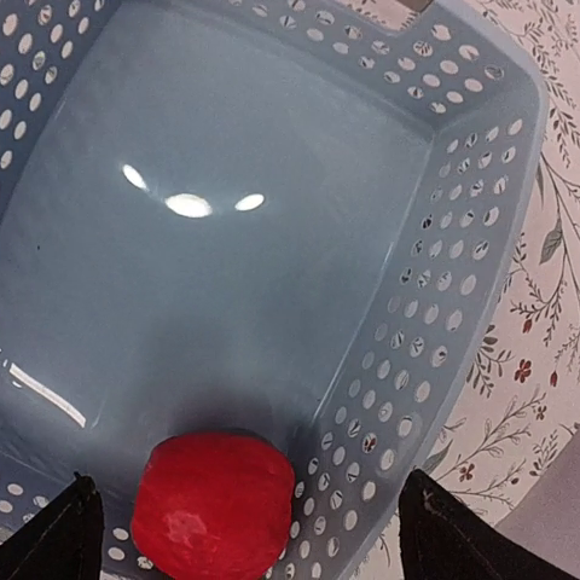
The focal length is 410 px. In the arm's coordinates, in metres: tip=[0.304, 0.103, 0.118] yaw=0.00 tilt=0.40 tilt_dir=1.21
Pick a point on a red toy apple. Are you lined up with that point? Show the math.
Red toy apple: at (212, 518)
Going straight down, the gripper lands at: (217, 379)
Offset right in the picture ≈ -0.008 m
Offset up in the picture ≈ -0.039 m
Picture right, in the arm's axes = (cos(yaw), sin(yaw)) = (cos(0.00), sin(0.00)) = (1.000, 0.000)
Picture up, in the arm's axes = (-sin(yaw), cos(yaw)) = (0.000, 1.000)
Move = offset right × picture right + offset up × picture up = -0.008 × (1.000, 0.000) + (-0.039) × (0.000, 1.000) = (-0.008, -0.039) m
New position = tip + move = (0.304, 0.103) + (-0.008, -0.039) = (0.296, 0.064) m
Distance to move = √((-0.008)² + (-0.039)²) = 0.040 m
Lined up (within 0.02 m)? 0.040 ≥ 0.02, so no
